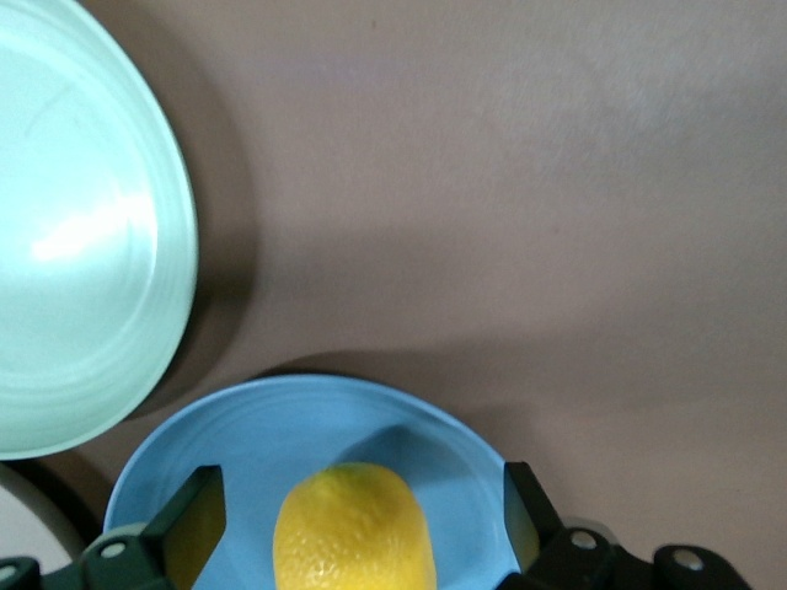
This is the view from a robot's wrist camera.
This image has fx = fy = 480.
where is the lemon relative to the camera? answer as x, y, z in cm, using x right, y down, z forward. (-1.5, 8.2, 16.5)
